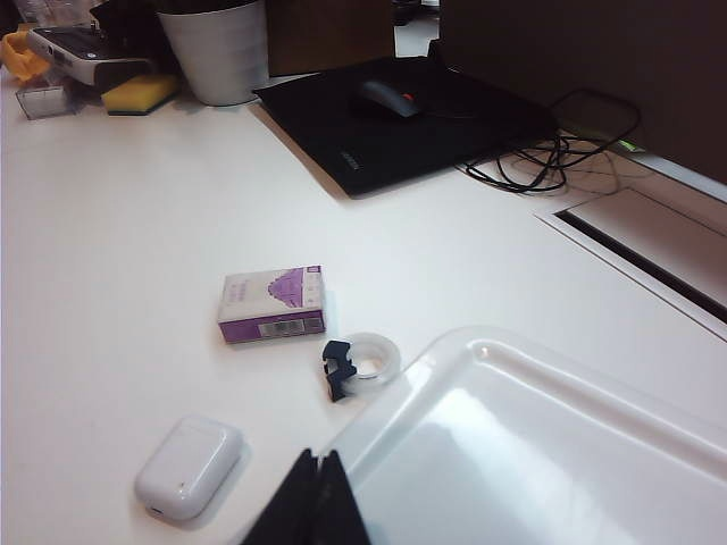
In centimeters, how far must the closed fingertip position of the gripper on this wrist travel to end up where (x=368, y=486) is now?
19.8

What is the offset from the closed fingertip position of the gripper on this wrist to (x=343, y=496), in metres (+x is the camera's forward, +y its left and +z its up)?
(-0.012, -0.005, 0.001)

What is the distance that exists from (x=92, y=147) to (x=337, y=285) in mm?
476

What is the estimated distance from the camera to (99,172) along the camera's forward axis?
0.632 metres

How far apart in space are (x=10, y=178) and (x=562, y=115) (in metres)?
0.670

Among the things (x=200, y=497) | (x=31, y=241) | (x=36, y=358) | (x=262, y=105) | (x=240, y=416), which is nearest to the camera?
(x=200, y=497)

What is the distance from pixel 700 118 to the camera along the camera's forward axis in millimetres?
450

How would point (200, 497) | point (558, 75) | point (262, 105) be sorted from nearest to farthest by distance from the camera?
1. point (200, 497)
2. point (558, 75)
3. point (262, 105)

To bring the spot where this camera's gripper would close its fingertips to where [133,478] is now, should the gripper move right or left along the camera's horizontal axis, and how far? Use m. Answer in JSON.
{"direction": "left", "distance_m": 0.127}

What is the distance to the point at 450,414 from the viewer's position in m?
0.311

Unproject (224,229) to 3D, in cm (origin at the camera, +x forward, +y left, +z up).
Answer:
(50.5, 14.2, 4.0)

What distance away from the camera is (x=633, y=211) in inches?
18.50

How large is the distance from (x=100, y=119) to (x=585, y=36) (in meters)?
0.673

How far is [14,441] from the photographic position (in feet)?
1.064

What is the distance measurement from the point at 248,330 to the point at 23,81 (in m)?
0.781

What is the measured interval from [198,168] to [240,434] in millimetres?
407

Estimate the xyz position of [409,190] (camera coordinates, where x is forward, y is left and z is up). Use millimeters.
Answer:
(537, -41, 84)

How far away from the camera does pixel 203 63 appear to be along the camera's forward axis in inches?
29.29

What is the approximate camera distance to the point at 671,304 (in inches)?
14.69

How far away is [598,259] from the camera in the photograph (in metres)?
0.420

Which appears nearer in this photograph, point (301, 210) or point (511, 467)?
point (511, 467)

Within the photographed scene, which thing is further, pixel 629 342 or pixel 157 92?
pixel 157 92

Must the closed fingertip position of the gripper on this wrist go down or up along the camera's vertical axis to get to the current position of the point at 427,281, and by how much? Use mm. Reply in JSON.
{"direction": "up", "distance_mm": 29}

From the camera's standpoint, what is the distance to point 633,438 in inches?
11.50

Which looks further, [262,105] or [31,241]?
[262,105]

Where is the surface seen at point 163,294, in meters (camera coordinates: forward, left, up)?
(0.431, 0.172, -0.020)

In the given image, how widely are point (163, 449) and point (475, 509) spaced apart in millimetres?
171
